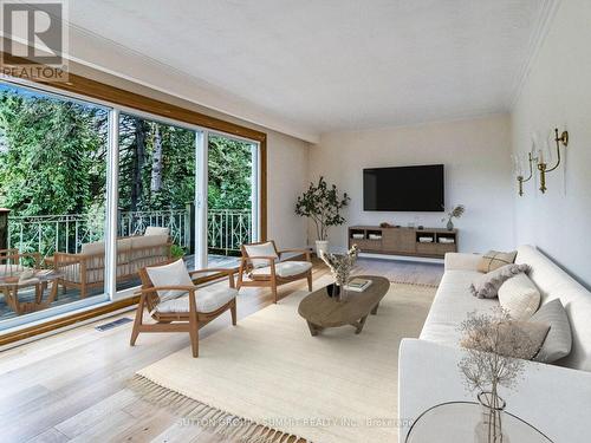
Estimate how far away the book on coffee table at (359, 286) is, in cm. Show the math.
Endpoints: (345, 284), (369, 286)
Physical span ≈ 24.9 cm
Span in the image = √((369 − 345)² + (286 − 284)²) = 24 px
Focal length ≈ 310 px
Depth = focal length × physical span ÷ span in the image = 310 × 24.9 ÷ 24 = 321.6 cm
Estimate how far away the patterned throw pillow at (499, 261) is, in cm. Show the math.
Endpoints: (478, 267), (517, 252)
Physical span ≈ 42.5 cm
Span in the image = √((517 − 478)² + (267 − 252)²) = 42 px
Depth = focal length × physical span ÷ span in the image = 310 × 42.5 ÷ 42 = 313.7 cm
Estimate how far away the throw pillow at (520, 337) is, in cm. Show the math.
Endpoints: (461, 332), (541, 347)
Physical span ≈ 26.0 cm
Span in the image = √((541 − 461)² + (347 − 332)²) = 81 px
Depth = focal length × physical span ÷ span in the image = 310 × 26.0 ÷ 81 = 99.5 cm
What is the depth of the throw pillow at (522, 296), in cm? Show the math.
Endpoints: (521, 273), (522, 318)
Physical span ≈ 28.8 cm
Span in the image = √((522 − 521)² + (318 − 273)²) = 45 px
Depth = focal length × physical span ÷ span in the image = 310 × 28.8 ÷ 45 = 198.4 cm
